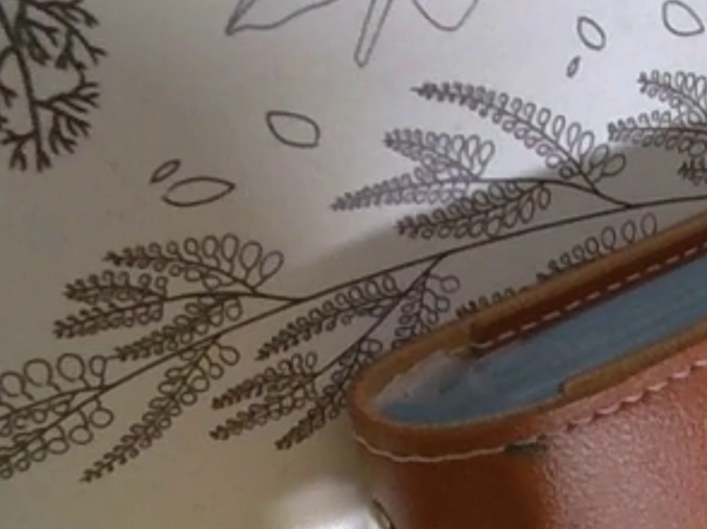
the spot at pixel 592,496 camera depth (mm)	87
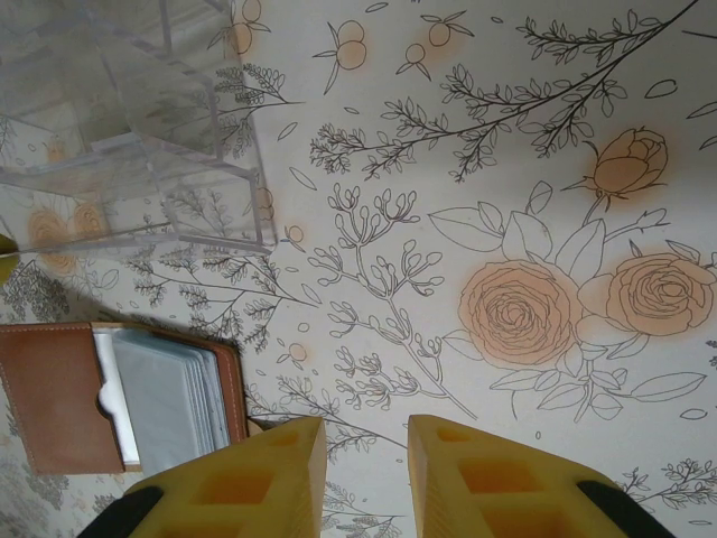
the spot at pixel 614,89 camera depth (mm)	118
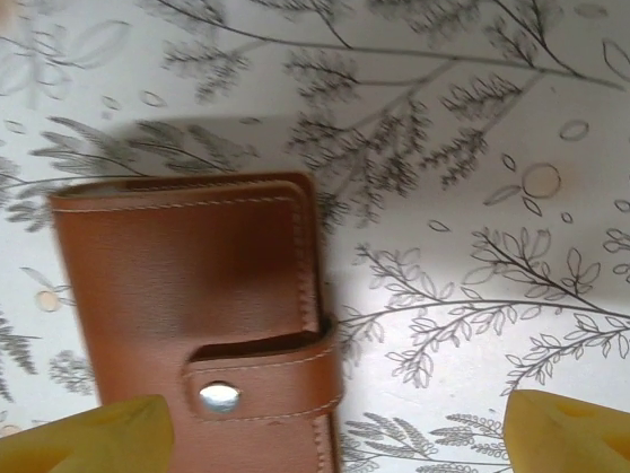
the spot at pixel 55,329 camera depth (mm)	157
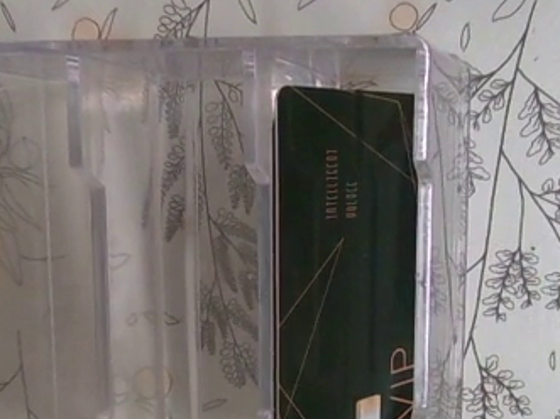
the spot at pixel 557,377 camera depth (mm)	180
